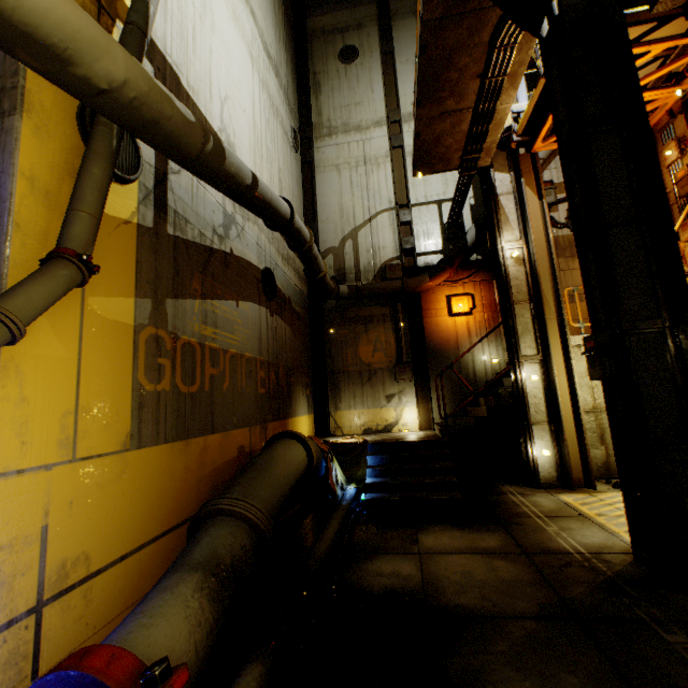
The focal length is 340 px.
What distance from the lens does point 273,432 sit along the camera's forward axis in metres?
7.86

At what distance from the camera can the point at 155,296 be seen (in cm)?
435

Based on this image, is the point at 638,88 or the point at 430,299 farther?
the point at 430,299

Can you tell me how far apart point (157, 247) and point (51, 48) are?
260 cm

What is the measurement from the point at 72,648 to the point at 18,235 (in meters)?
3.49

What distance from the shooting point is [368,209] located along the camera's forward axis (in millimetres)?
12586

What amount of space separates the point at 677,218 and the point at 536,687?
43.1 feet

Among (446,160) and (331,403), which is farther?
(331,403)

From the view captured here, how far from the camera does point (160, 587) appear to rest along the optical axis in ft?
9.43

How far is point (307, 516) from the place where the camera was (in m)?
7.18

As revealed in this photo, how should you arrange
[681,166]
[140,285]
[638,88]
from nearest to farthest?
[140,285] → [638,88] → [681,166]

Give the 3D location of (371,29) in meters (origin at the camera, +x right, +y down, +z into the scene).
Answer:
(1.09, -12.52, 13.70)

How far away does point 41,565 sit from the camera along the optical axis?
274 cm

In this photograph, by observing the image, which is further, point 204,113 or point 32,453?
point 204,113

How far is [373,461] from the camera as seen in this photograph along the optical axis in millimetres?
8484

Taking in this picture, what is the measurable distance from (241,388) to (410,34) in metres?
15.3

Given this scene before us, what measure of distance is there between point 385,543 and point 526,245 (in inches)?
308

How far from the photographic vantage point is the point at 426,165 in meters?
8.88

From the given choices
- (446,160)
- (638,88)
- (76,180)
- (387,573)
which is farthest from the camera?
(446,160)

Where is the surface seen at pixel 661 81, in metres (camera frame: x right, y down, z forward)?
(6.38, -5.28, 6.91)

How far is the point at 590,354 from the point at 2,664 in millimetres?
6705

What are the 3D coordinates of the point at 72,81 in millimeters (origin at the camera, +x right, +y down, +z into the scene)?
(-1774, -1718, 2248)

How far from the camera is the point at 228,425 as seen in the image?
19.2 feet
